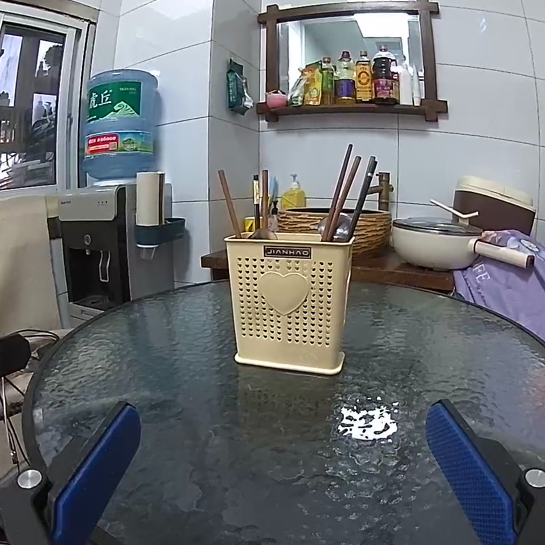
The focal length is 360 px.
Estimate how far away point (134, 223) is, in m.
1.053
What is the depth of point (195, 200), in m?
1.202
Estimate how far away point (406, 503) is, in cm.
22.6
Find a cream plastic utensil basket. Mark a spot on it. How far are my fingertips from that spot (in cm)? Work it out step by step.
Where the fingertips would meet: at (284, 398), depth ≈ 12.9 cm
Cream plastic utensil basket: at (289, 282), depth ≈ 39.5 cm
Forward = object depth − fingertip depth = 39.5 − 12.9 = 26.6 cm
Right of the fingertips ≈ 0.8 cm
Down from the fingertips ≈ -5.5 cm
Distance = √(forward² + right² + down²) = √(26.6² + 0.8² + (-5.5)²) = 27.2 cm
